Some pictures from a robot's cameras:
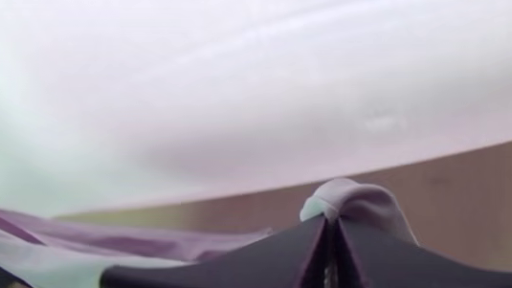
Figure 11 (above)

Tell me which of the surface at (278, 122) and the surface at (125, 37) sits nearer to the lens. the surface at (125, 37)
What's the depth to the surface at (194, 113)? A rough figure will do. 18 inches
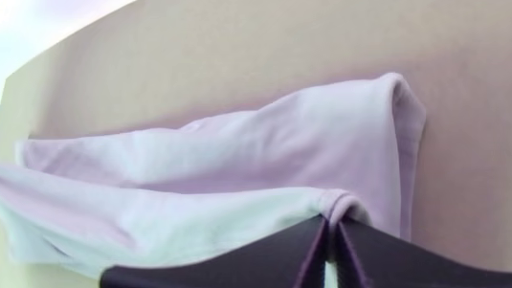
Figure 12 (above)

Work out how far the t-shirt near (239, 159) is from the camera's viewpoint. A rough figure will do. 9 inches
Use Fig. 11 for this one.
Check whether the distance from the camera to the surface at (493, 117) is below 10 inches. no
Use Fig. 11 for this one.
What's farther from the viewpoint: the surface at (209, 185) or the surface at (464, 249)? the surface at (209, 185)
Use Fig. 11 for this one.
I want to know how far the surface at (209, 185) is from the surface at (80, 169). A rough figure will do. 11 inches
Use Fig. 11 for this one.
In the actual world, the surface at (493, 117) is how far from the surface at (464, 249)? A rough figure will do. 8 inches
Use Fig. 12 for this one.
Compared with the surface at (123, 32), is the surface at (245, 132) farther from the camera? no
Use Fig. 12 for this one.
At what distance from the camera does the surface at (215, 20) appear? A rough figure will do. 12 inches
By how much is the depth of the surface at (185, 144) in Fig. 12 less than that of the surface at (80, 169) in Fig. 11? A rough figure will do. 13 inches
